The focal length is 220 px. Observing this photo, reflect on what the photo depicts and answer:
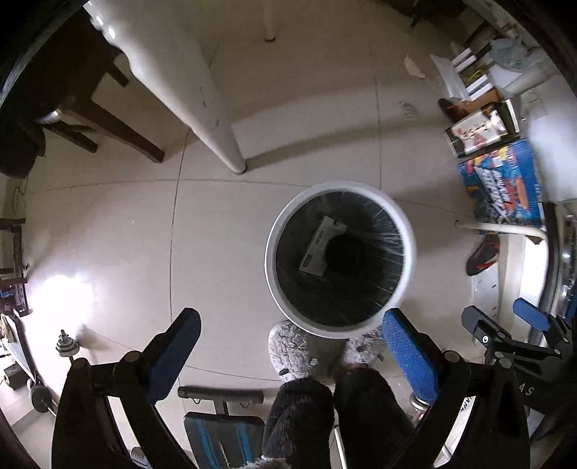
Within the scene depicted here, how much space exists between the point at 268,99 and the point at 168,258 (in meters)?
0.579

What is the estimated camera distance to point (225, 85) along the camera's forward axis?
0.577 meters

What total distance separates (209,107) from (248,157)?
1.156ft

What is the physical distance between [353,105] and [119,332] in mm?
1141

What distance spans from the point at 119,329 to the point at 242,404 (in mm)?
523

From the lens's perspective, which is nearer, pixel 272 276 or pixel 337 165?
pixel 272 276

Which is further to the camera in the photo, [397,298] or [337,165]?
[337,165]

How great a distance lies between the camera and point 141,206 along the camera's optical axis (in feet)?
1.919

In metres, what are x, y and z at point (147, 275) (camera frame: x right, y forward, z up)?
(-0.450, 0.592, -0.097)

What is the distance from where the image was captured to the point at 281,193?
1.947 feet

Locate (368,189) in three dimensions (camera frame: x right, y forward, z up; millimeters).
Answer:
(126, 331, 89)

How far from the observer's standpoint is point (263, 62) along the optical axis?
0.575 metres

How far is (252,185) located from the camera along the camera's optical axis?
591 millimetres

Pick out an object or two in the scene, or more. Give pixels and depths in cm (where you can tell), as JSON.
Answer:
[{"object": "white round trash bin", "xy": [271, 260], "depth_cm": 33.0}, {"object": "bench", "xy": [223, 433]}, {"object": "white table leg", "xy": [230, 144], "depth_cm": 39.7}, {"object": "dark chair", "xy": [108, 119]}, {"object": "flat white labelled package", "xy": [317, 249], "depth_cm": 52.8}]

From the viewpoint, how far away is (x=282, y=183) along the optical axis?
1.944ft

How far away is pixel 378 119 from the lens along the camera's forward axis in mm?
591

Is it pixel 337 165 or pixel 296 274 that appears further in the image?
pixel 337 165

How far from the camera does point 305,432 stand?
32.1 cm
